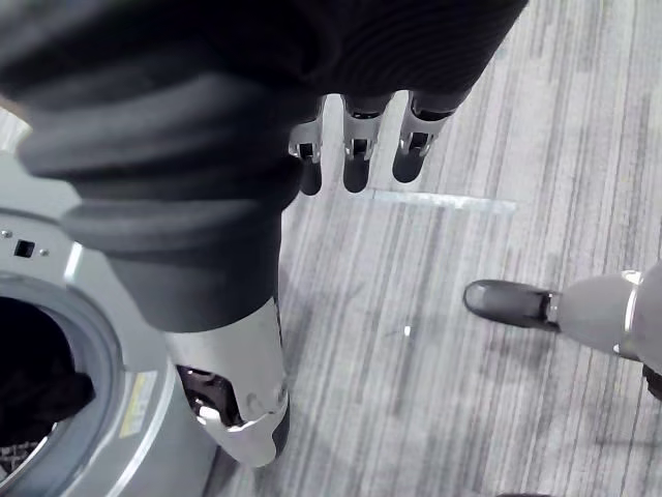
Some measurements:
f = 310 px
### Tell me how far into the scene the surface at (534,207) sits, measured from the camera.
A) 94.9 inches
B) 44.3 inches
C) 203.2 inches
D) 20.7 inches
D

### Tell me how far into the scene the surface at (629,283) sits, measured from the camera.
A) 37.5 inches
B) 15.3 inches
C) 23.9 inches
D) 9.8 inches
D

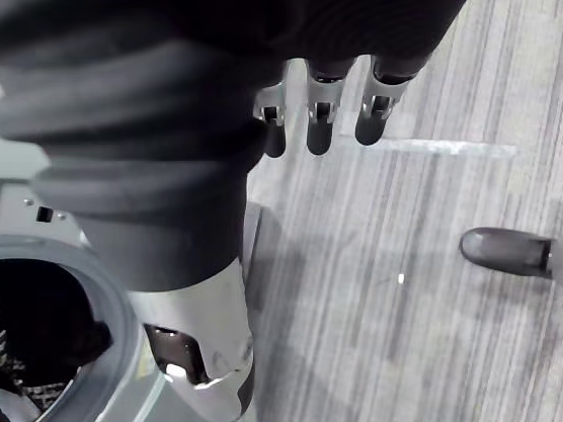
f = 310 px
### Tell me how far into the scene the surface at (272,420) sits, measured from the camera.
A) 12.0 inches
B) 24.0 inches
B

### Tell me how far into the scene the surface at (248,238) sits, measured from the camera.
A) 17.3 inches
B) 59.4 inches
C) 26.1 inches
D) 39.3 inches
C

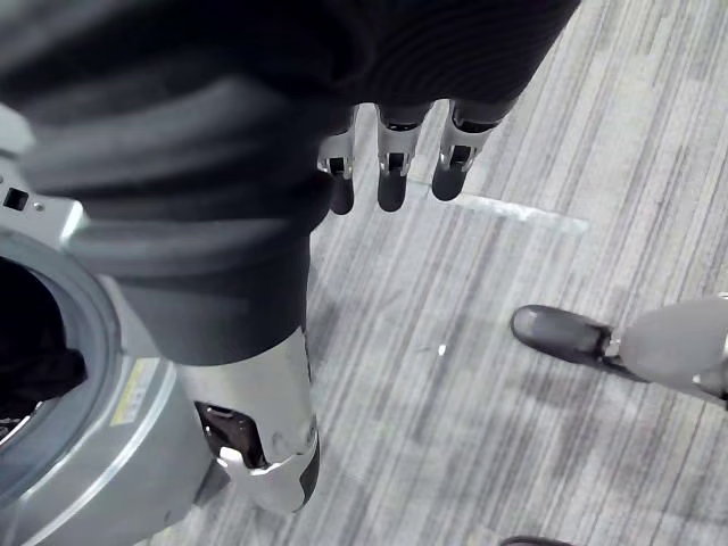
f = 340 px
### Tell me how far into the scene the surface at (507,507) sits, measured from the camera.
A) 12.3 inches
B) 18.9 inches
B

### Tell me how far into the scene the surface at (428,348) sits, measured from the camera.
A) 121.0 inches
B) 21.9 inches
C) 68.4 inches
D) 38.7 inches
B

